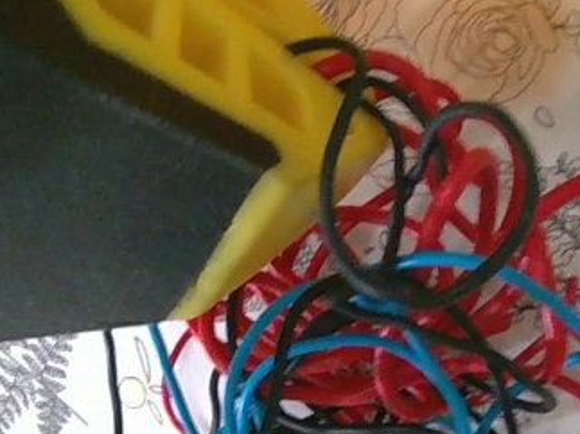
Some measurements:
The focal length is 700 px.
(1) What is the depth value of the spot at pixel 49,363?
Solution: Estimated at 18.3 cm.
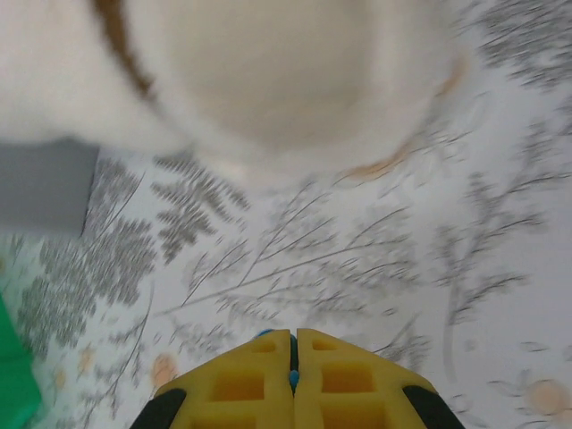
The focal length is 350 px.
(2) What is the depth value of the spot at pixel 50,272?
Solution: Estimated at 25.6 cm.
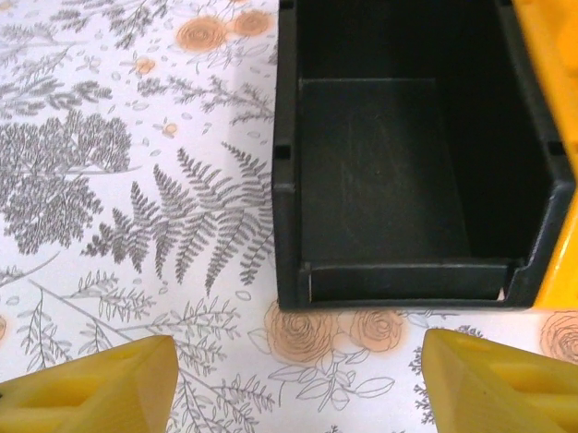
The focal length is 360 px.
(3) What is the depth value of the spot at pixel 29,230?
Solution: Estimated at 22.3 cm.
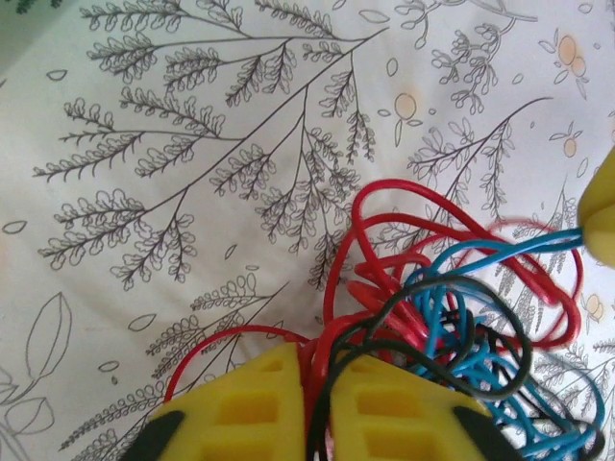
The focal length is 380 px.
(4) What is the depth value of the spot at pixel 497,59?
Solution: Estimated at 14.6 cm.
